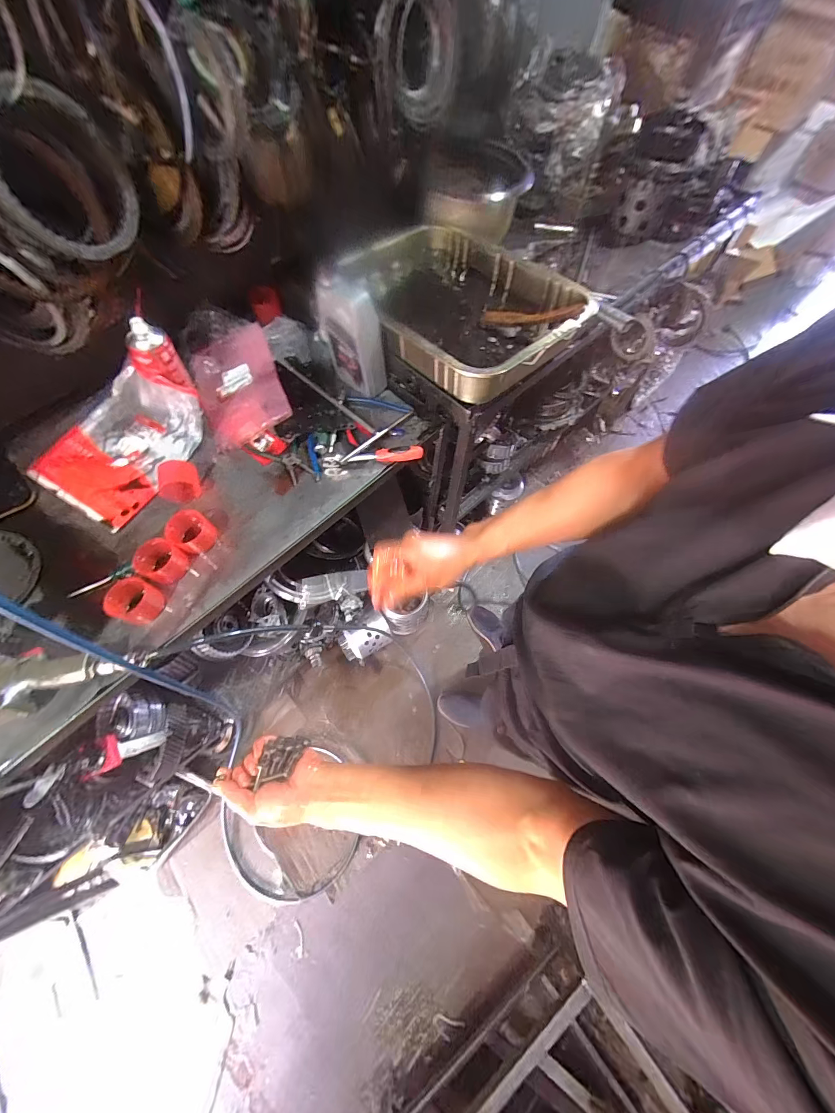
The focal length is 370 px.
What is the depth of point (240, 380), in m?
0.783
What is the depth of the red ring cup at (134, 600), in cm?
61.1
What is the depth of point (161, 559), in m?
0.623
